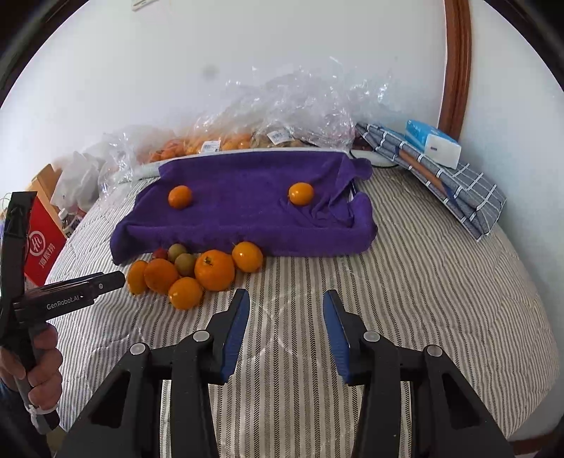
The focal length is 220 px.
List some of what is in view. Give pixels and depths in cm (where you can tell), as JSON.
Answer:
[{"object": "purple towel", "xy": [246, 218], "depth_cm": 29.1}, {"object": "red paper bag", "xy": [40, 242]}, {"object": "folded checked cloth", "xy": [458, 190], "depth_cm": 24.8}, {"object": "blue tissue pack", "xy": [433, 140], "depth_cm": 31.8}]

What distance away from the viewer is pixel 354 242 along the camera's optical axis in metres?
0.224

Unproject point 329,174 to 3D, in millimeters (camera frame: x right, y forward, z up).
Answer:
(73, 341, 106)

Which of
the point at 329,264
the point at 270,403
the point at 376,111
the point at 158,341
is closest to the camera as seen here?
the point at 270,403

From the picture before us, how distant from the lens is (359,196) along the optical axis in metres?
0.265

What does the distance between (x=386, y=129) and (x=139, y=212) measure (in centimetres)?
47.1

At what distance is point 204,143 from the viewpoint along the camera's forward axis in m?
0.452

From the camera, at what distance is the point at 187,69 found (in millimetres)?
379

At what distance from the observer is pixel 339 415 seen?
5.03 inches

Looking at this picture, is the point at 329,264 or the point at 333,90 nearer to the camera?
the point at 329,264

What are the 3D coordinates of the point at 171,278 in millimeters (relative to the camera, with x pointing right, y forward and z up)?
(-117, 202, -40)

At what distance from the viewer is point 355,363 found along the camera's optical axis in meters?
0.064

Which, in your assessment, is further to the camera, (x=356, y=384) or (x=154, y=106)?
(x=154, y=106)

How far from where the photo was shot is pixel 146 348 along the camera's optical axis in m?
0.062

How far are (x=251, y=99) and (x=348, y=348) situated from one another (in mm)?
523

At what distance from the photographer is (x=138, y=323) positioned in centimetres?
18.6

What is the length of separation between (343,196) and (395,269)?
129 mm

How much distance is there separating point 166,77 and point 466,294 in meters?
0.744
